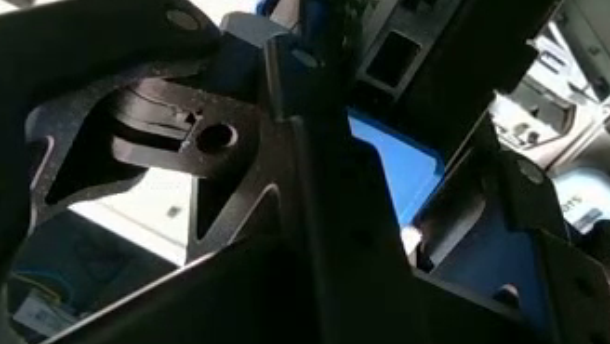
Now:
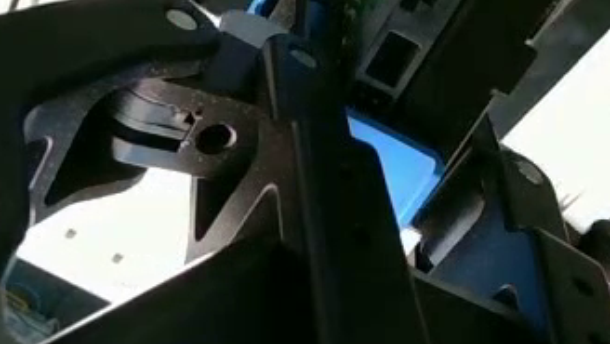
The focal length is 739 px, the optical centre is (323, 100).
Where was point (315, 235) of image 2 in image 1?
on the gripper
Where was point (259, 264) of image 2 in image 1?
on the gripper
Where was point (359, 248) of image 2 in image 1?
on the gripper
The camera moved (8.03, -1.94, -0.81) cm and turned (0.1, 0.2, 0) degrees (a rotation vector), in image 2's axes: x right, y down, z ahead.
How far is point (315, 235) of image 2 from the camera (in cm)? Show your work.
Match in image 1: it moves with the camera, so can't triangulate
Depth by eye ≈ 8.2 cm
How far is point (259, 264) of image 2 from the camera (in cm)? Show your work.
Match in image 1: it moves with the camera, so can't triangulate
Depth by eye ≈ 8.5 cm
